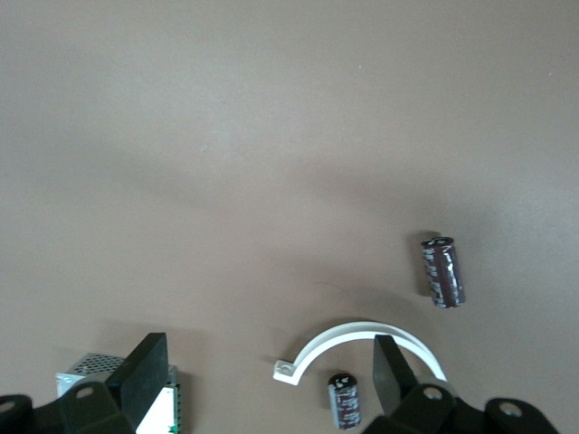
Prompt: Between the surface at 46,93 and the surface at 454,189, what's the distance?
Response: My estimate is 42 centimetres.

Prompt: Order the surface at 454,189 and the surface at 90,357 by distance to the camera: which is closest?
Response: The surface at 454,189 sits closer.

Prompt: How far is the surface at 22,153 from where the picture was taken?
Response: Estimated at 37 centimetres.

Prompt: In this photo, does the surface at 46,93 lie less than 23 centimetres from the point the shot was taken from?
Response: no

Prompt: Give the depth of the surface at 8,189 relative to the camera.
Response: It's roughly 38 centimetres from the lens.

